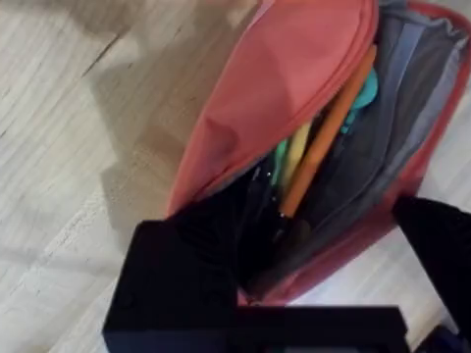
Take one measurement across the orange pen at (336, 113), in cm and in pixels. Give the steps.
Actual size ≈ 11.3 cm
Edge pixels: (283, 215), (373, 45)
Apparent size = √((373 - 283)² + (215 - 45)²) = 192 px
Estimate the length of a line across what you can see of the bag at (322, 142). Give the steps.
Actual size ≈ 12.9 cm
Edge pixels: (214, 88), (417, 190)
Apparent size = √((417 - 214)² + (190 - 88)²) = 227 px
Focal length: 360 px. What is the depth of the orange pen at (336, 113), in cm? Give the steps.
Distance from the camera = focal length × actual size / apparent size = 360 × 11.3 / 192 = 21.2 cm
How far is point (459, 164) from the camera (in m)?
0.320
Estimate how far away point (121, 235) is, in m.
0.233
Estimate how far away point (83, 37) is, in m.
0.193
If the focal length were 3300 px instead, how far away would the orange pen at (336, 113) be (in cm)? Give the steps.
Distance from the camera = focal length × actual size / apparent size = 3300 × 11.3 / 192 = 194.2 cm
